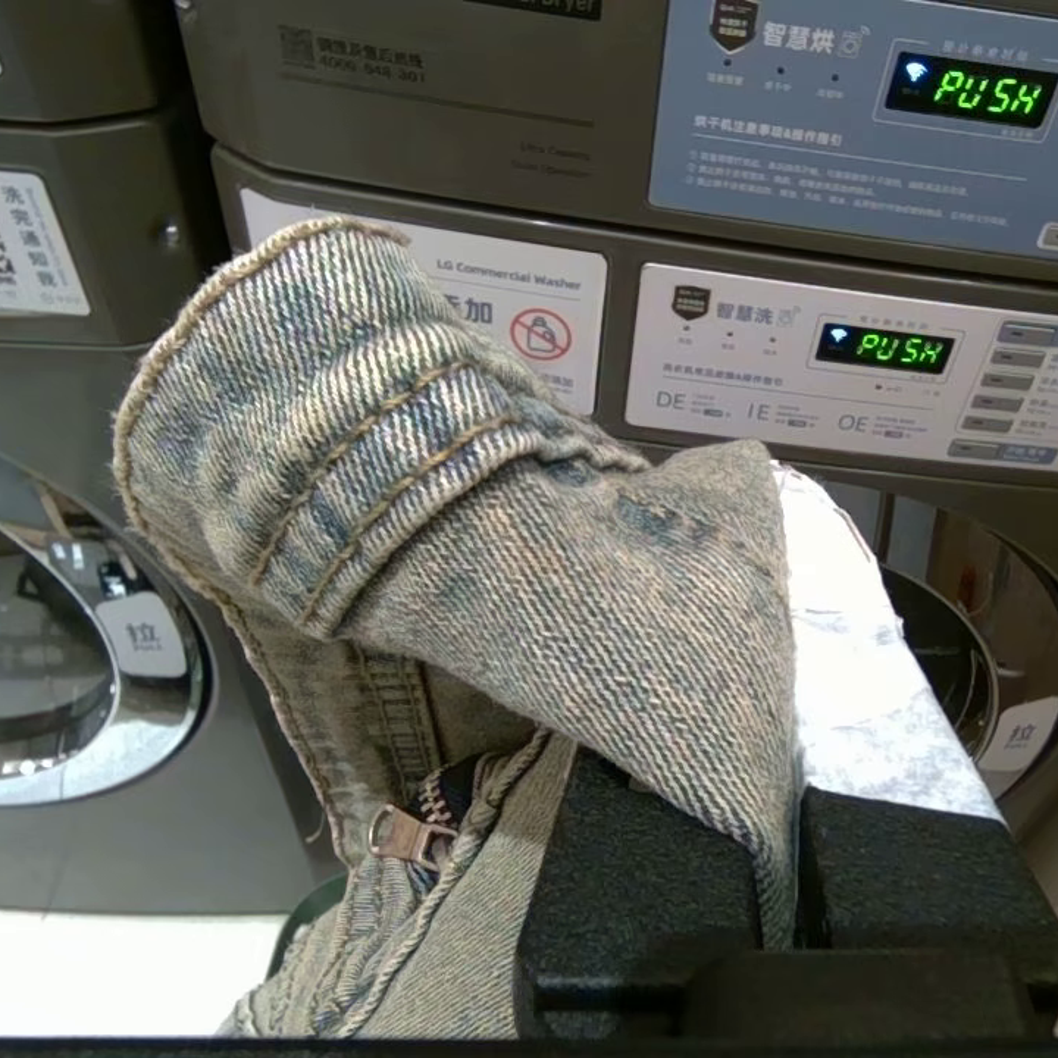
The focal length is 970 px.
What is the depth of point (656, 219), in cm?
46.3
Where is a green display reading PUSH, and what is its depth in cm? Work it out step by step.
Pixel: (941, 85)
Edges: (892, 79), (1051, 101)
Apparent span = sqrt((1051 - 892)**2 + (101 - 79)**2) = 161 px
True span ~ 7.0 cm
Depth = focal length * true span / apparent span = 970 * 7.0 / 161 = 42.2 cm
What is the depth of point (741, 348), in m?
0.513
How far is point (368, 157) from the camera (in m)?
0.454
